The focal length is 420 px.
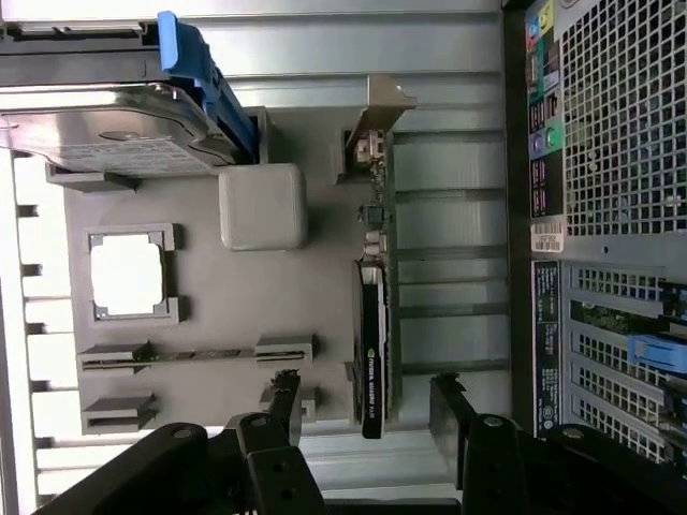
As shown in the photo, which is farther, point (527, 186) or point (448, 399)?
point (527, 186)

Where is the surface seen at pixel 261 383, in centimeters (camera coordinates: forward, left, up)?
(28.2, 5.4, -8.1)

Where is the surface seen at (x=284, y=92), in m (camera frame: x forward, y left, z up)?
(0.283, 0.039, 0.114)

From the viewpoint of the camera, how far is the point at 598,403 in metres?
0.240

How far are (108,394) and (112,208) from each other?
124 mm

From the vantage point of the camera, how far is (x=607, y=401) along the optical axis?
0.232 m

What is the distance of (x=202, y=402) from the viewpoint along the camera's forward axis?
11.14 inches

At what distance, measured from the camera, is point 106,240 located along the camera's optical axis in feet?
0.863

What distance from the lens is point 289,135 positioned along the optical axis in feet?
0.917

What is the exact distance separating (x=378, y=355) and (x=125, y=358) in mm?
158

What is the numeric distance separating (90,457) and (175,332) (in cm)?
11.2

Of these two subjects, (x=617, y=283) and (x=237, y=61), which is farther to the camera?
(x=237, y=61)

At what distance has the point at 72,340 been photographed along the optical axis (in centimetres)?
28.8

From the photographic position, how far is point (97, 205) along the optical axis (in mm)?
276

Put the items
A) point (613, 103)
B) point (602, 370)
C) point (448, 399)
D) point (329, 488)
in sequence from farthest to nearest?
1. point (329, 488)
2. point (602, 370)
3. point (613, 103)
4. point (448, 399)

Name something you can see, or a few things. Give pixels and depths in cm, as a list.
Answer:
- open computer case [624,161]: 18.9 cm
- gpu [371,321]: 20.9 cm
- hard drive [97,129]: 15.9 cm
- ribbed metal tabletop [452,149]: 28.6 cm
- green memory stick [193,353]: 27.2 cm
- grey tray [214,300]: 28.1 cm

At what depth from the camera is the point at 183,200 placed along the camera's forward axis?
27.7cm

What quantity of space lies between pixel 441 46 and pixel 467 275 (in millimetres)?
155
